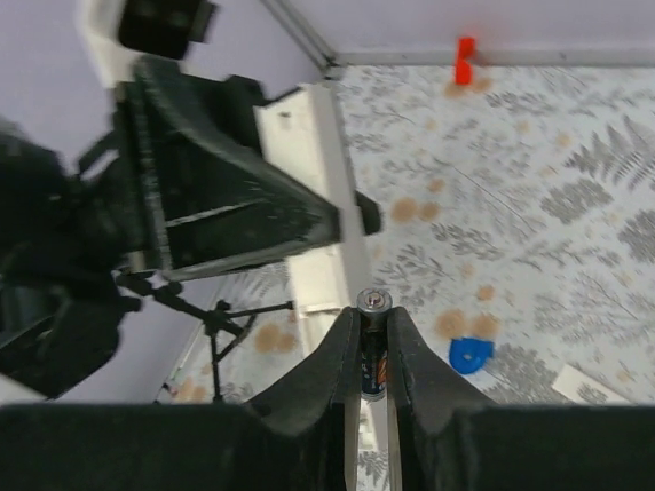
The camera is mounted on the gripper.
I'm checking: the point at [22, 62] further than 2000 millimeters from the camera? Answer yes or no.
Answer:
no
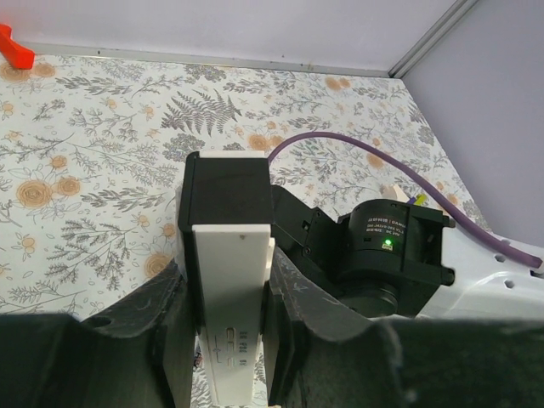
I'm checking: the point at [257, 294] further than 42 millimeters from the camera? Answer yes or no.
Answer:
yes
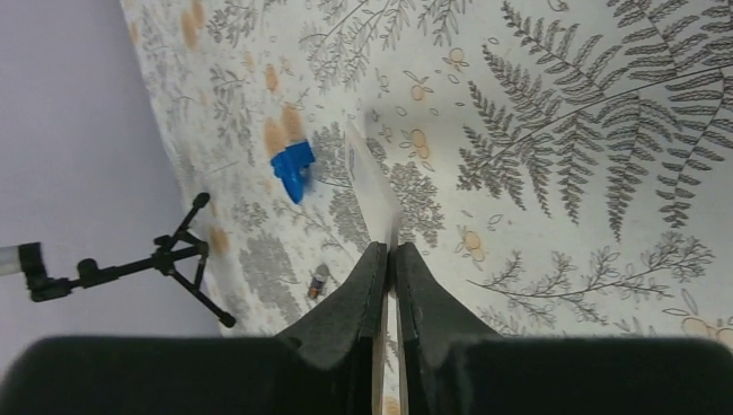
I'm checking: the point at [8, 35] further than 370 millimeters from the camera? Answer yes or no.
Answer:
yes
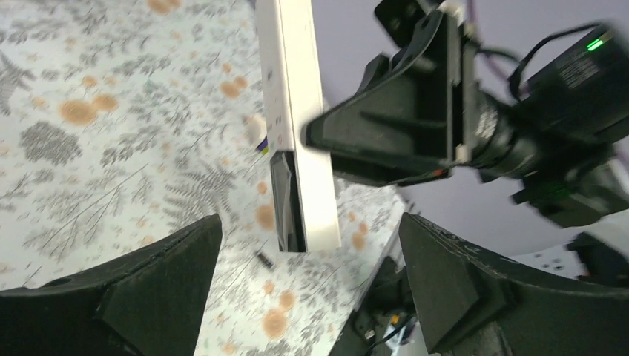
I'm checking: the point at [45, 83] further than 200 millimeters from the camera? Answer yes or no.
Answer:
yes
